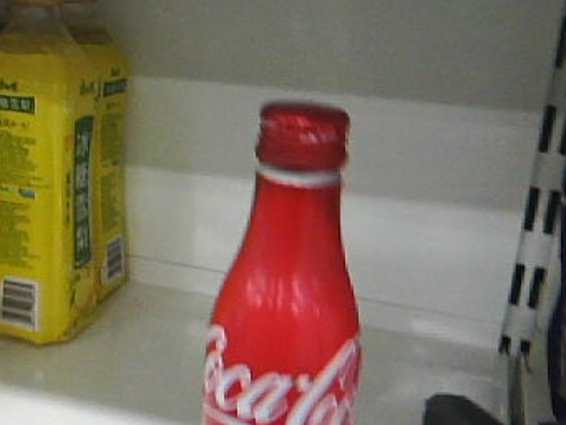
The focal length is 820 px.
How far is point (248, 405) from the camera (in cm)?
25.7
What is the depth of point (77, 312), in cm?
50.4
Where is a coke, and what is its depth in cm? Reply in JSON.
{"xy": [281, 390], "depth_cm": 25.2}
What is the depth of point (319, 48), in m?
0.512
